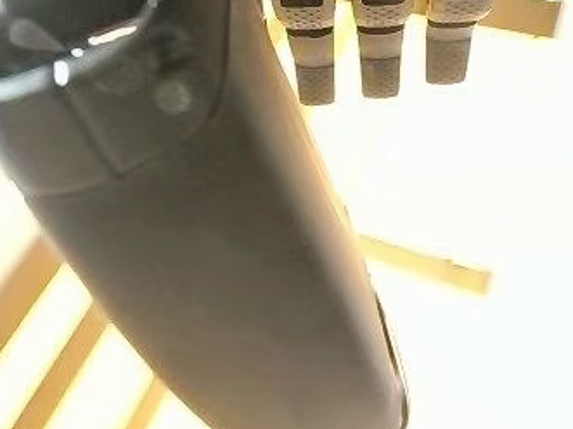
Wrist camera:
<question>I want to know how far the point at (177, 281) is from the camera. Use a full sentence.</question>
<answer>The distance from the camera to the point at (177, 281) is 6.5 centimetres.</answer>
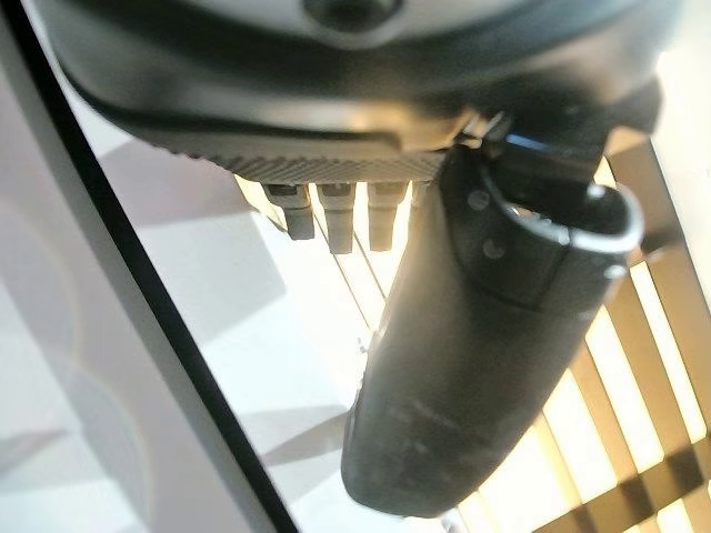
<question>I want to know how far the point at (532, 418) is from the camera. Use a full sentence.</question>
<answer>The distance from the camera to the point at (532, 418) is 7.0 centimetres.</answer>
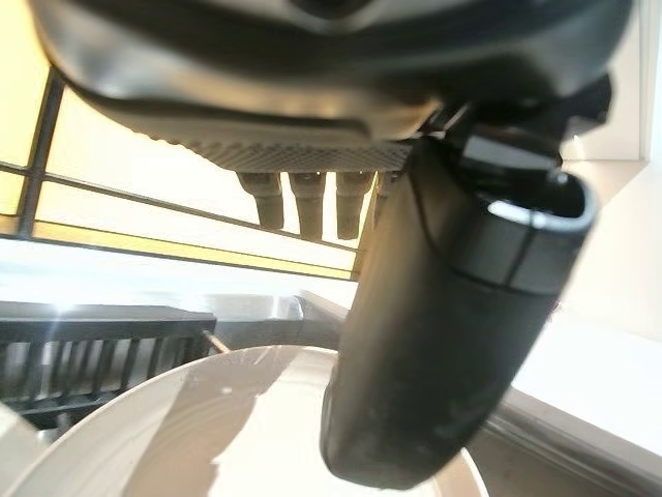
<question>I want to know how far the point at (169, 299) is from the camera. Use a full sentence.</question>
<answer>The distance from the camera to the point at (169, 299) is 33.9 centimetres.</answer>
